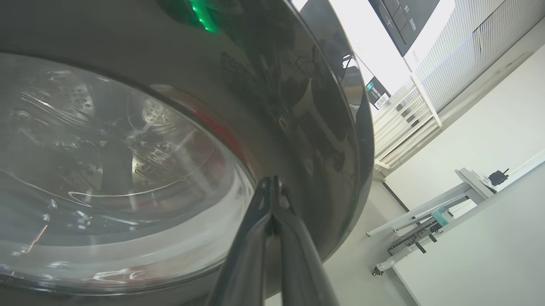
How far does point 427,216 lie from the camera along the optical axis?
1.438 m
